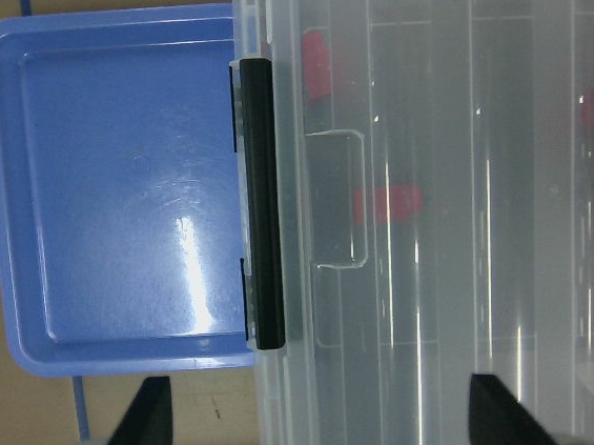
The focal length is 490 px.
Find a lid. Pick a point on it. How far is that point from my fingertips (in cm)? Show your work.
Where the fingertips would meet: at (323, 379), depth ≈ 16.0 cm
Lid: at (113, 177), depth ≈ 46.8 cm
Ahead = object depth − fingertip depth = 46.8 − 16.0 = 30.8 cm
Right of the fingertips ≈ -17.9 cm
Down from the fingertips ≈ -8.3 cm
Total distance = √(ahead² + right² + down²) = √(30.8² + (-17.9)² + (-8.3)²) = 36.6 cm
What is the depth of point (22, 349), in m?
0.457
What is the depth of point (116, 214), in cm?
47.1
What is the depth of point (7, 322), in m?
0.456
